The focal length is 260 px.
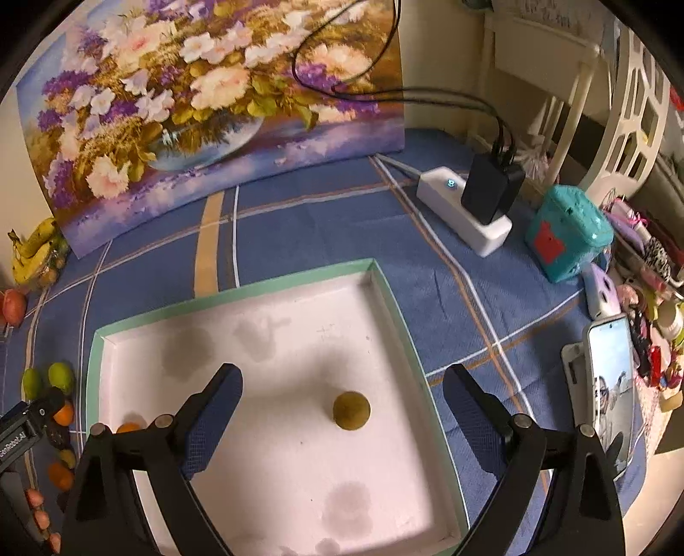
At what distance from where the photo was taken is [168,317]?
19.8 cm

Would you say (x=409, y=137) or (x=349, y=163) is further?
(x=409, y=137)

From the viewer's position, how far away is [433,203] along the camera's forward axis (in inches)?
10.74

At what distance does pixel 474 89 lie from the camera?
324 mm

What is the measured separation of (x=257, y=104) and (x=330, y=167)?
5.27 inches

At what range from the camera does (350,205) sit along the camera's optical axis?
0.929ft

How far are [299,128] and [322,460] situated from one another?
0.360 meters

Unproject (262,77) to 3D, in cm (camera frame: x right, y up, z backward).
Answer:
(-9.5, 26.3, -22.8)

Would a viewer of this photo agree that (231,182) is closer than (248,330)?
No

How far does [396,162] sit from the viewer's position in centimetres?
32.5

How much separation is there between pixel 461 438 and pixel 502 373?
65 mm

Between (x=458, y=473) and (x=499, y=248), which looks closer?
(x=458, y=473)

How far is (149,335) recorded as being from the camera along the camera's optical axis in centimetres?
20.5

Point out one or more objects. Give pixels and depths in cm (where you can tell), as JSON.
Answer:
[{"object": "orange fruit", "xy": [127, 427]}, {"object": "small brownish-green round fruit", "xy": [352, 410], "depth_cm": 15.3}, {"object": "green-rimmed white tray", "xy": [240, 292], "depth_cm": 20.0}]

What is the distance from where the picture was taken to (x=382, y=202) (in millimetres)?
286

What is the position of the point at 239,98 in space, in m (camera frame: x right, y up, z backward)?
(-0.124, 0.240, -0.239)

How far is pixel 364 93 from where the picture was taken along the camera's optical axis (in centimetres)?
27.3

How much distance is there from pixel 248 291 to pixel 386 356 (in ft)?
0.393
